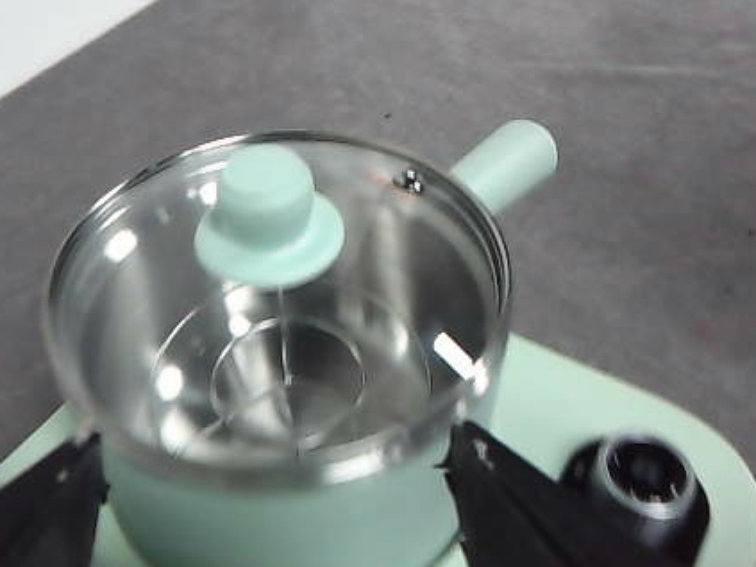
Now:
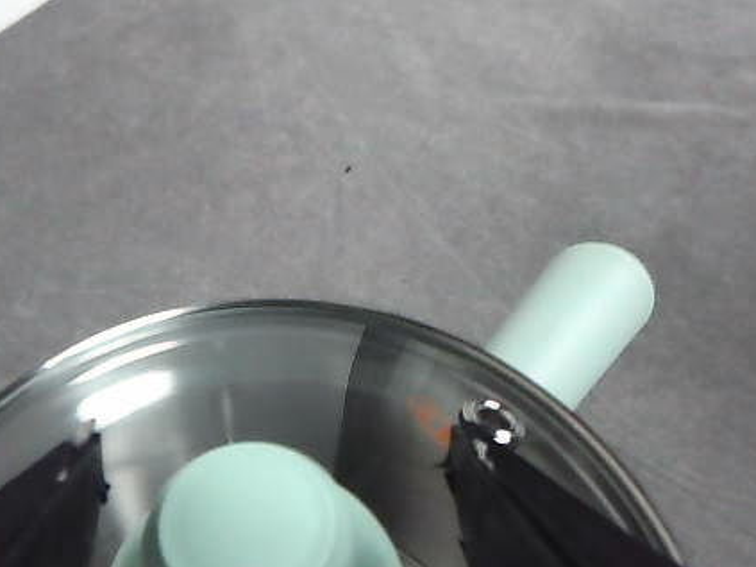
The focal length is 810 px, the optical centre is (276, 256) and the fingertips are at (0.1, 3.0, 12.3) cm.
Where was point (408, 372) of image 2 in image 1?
[368, 162]
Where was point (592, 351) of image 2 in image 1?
[506, 185]
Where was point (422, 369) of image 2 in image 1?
[376, 161]
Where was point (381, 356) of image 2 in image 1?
[354, 155]
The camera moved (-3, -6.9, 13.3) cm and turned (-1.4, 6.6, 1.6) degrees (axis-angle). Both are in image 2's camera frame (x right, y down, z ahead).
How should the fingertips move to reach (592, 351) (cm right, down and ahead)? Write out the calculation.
In image 1: (506, 185)
Lens distortion: small
With the camera's turn undone = (506, 185) rotated by (1.4, -6.6, -1.6) degrees = (406, 162)
Shift in y = 162 − 351 = -189 px
Pixels from centre = 162 − 256 = -94 px
Depth = (focal length × move down − pixels from centre × move ahead) / shift = (810 × (-6.9) − (-94) × 13.3) / (-189) = (-5589 − (-1250.2)) / (-189) = -4338.8 / (-189) = 23.0 cm
Right of the camera = (x − centre x) × depth / focal length = (592 − 276) × 23.0 / 810 = 9.0 cm
Down from the camera = (y − centre y) × depth / focal length = (351 − 256) × 23.0 / 810 = 2.7 cm
From the fingertips = (right, down, depth) − fingertips = (9.0, 2.7, 23.0) − (0.1, 3.0, 12.3) = (8.9, -0.3, 10.7) cm
Is that point where the fingertips would close? no
